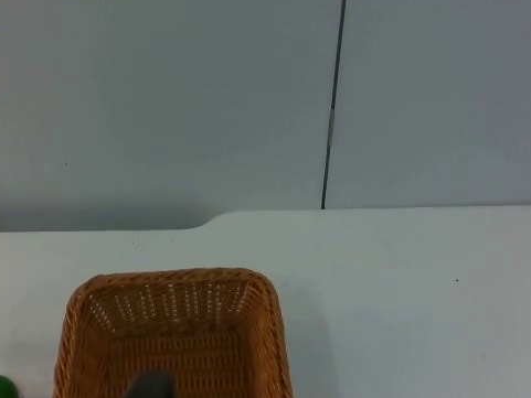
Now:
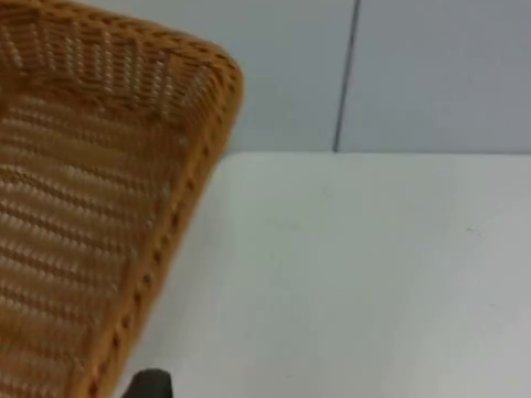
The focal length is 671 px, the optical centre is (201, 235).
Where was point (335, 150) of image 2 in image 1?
[321, 208]
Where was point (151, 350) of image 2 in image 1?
out of view
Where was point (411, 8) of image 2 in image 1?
[386, 77]
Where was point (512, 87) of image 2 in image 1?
[490, 147]
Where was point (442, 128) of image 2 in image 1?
[425, 187]
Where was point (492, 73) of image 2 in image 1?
[470, 134]
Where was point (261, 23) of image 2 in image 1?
[244, 96]
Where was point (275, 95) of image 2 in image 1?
[261, 161]
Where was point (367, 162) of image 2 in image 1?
[354, 223]
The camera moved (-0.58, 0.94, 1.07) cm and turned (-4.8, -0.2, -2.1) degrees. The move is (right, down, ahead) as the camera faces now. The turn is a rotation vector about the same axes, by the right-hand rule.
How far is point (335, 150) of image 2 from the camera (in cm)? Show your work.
Same point in image 1: (321, 208)
Lens distortion: small
Corrected for the turn = (321, 208) rotated by (4.8, 0.2, 2.1) degrees = (326, 156)
Shift in x = 326 - 335 = -9 px, too small to triangulate
Depth ≈ 77.1 cm
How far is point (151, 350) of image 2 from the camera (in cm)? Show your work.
Same point in image 1: out of view, so can't triangulate
Depth ≈ 61.1 cm
